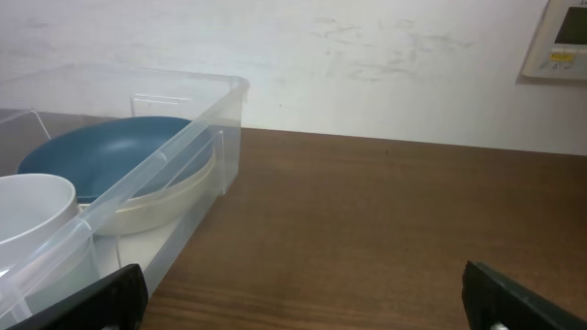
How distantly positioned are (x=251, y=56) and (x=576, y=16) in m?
0.516

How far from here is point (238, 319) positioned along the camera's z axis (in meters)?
0.268

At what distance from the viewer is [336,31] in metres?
0.532

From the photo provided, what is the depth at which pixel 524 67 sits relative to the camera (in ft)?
1.705

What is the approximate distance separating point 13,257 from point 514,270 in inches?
17.25

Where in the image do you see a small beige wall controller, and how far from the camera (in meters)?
[576,36], 0.485 meters

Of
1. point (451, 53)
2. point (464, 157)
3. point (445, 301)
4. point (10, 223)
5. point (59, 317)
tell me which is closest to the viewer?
point (59, 317)

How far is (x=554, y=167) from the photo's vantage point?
0.544 meters

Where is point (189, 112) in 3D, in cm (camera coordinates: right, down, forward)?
(-15.4, -7.9, 46.9)

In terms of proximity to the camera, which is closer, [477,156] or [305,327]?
[305,327]

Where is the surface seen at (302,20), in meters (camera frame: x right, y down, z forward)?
(0.015, -0.243, 0.530)

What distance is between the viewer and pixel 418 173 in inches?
19.89

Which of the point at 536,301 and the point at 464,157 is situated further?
the point at 464,157

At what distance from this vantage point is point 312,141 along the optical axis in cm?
59.3

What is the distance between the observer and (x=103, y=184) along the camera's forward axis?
1.264ft

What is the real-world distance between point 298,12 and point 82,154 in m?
0.387

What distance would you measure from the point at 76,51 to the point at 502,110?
2.625 ft

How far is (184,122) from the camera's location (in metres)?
0.436
